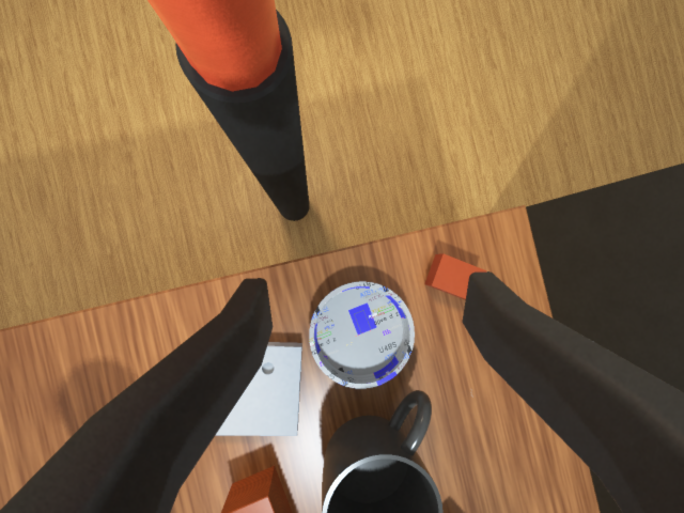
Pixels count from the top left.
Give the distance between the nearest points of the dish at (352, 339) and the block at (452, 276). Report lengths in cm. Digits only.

2.6

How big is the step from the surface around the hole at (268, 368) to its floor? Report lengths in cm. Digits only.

0.4

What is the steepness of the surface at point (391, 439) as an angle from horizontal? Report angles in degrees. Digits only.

88

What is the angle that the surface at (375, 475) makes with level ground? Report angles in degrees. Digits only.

0

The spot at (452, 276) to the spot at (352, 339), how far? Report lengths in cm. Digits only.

9.7

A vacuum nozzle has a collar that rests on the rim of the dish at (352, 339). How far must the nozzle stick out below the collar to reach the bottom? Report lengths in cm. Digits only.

1.4

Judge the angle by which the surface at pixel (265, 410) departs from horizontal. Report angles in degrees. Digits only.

0

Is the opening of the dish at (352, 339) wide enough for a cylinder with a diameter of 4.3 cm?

Yes.

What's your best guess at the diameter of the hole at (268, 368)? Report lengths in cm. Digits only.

1.0

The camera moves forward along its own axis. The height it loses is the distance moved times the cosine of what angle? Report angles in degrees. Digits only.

5

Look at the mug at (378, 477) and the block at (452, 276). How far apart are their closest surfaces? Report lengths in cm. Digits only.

7.9

